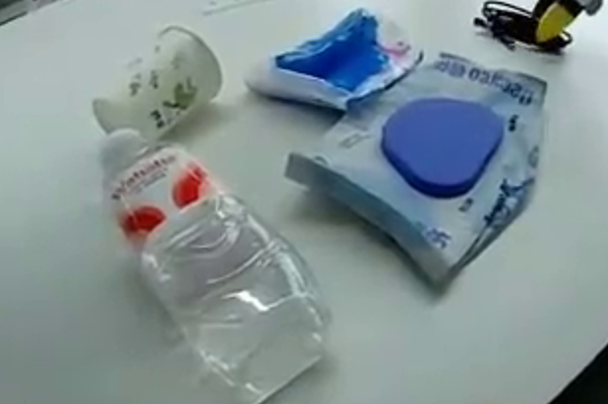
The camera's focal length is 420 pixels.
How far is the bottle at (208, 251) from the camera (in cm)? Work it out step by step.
Real size ≈ 5.3 cm
Opposite edges: (152, 292), (257, 217)
Size in the image = √((257 − 152)² + (292 − 217)²) = 129 px
Depth = focal length × real size / size in the image = 420 × 5.3 / 129 = 17.3 cm
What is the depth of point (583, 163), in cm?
23.3
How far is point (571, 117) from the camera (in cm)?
26.9
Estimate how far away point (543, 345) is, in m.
0.157
